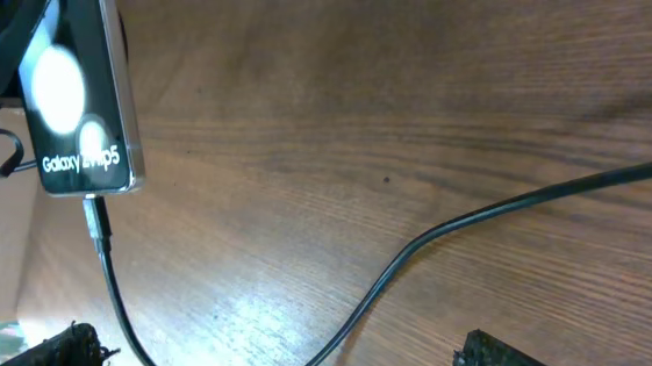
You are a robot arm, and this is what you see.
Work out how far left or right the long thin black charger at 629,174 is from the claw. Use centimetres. 12.3 to the right
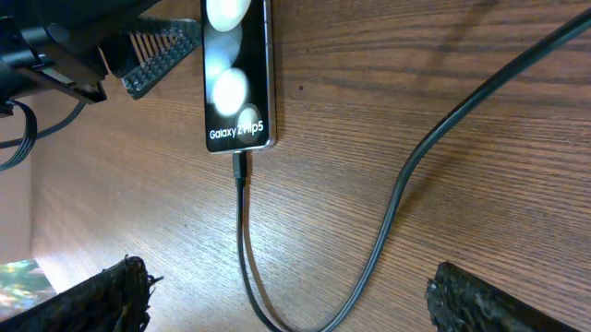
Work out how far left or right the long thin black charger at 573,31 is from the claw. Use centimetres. 9.7 to the right
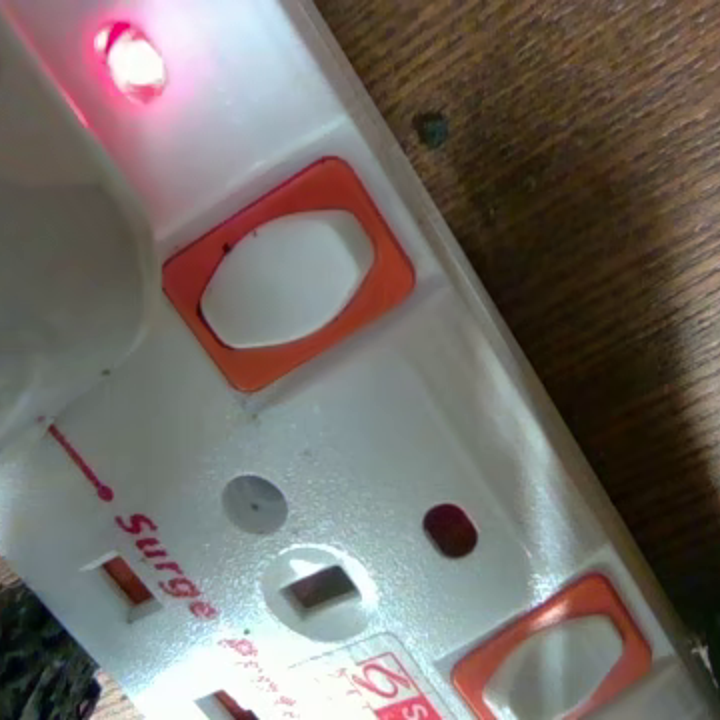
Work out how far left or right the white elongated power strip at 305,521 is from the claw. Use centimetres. 1.1 to the left
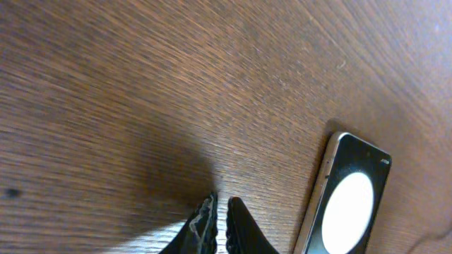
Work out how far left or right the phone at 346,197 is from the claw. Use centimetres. 7.7 to the right
